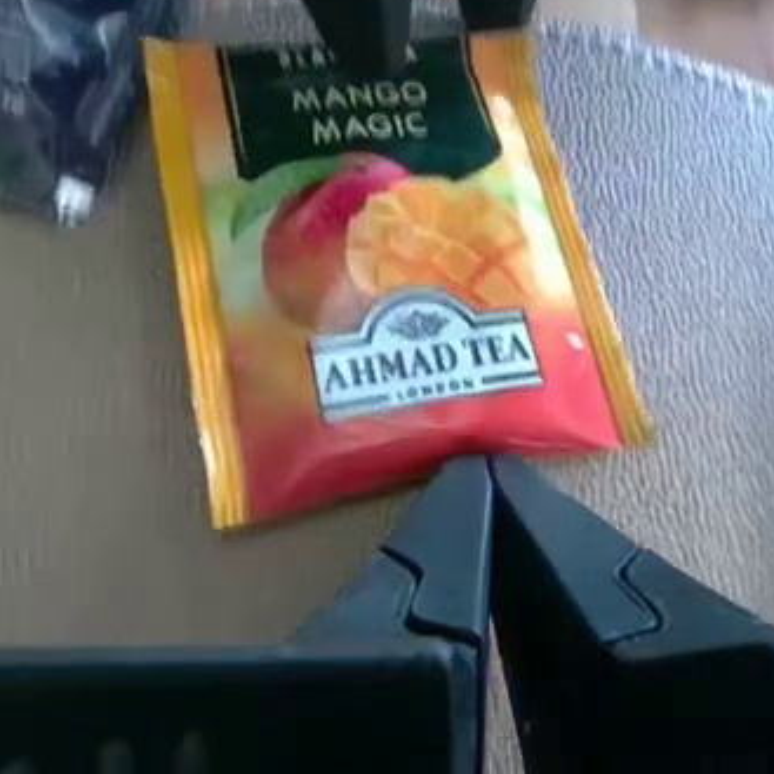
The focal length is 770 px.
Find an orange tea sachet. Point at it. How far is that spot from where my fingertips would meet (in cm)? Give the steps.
Where the fingertips would meet: at (497, 483), depth ≈ 10.9 cm
Orange tea sachet: at (401, 337), depth ≈ 10.3 cm
Ahead = object depth - fingertip depth = 10.3 - 10.9 = -0.6 cm
Right of the fingertips ≈ -1.4 cm
Down from the fingertips ≈ -2.1 cm
Distance = √(ahead² + right² + down²) = √((-0.6)² + (-1.4)² + (-2.1)²) = 2.6 cm
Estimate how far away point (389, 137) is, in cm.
11.3
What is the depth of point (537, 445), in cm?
10.3
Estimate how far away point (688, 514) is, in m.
0.109
